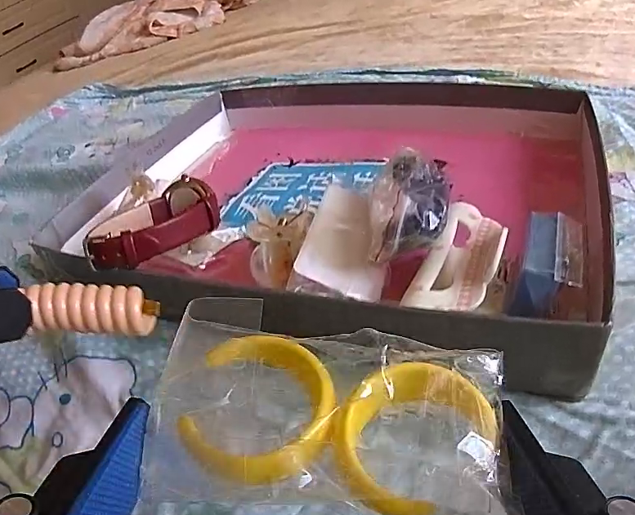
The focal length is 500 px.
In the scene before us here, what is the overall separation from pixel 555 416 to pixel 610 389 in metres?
0.03

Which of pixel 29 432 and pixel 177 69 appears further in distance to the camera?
pixel 177 69

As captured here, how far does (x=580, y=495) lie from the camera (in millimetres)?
71

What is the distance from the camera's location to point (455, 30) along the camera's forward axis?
1.937 feet

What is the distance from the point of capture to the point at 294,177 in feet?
1.10

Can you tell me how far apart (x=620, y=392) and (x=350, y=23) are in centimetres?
69.9

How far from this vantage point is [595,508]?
67 millimetres

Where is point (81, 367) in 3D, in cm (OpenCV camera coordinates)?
(-12.1, 5.6, 23.3)

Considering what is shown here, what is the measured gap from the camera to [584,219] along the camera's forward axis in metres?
0.25

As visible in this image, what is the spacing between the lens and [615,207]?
0.25 meters

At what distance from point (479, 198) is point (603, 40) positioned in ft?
1.41

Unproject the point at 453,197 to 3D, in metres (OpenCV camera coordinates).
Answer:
(0.079, -0.035, 0.283)

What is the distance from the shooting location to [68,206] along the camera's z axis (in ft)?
0.97

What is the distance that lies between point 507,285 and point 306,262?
0.276ft

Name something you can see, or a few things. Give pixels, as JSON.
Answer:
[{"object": "bagged yellow bangles", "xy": [332, 437]}]

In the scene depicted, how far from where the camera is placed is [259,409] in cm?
10.4

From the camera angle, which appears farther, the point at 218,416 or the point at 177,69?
the point at 177,69

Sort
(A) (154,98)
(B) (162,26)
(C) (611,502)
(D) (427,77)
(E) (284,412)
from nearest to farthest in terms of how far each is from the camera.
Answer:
(C) (611,502), (E) (284,412), (D) (427,77), (A) (154,98), (B) (162,26)
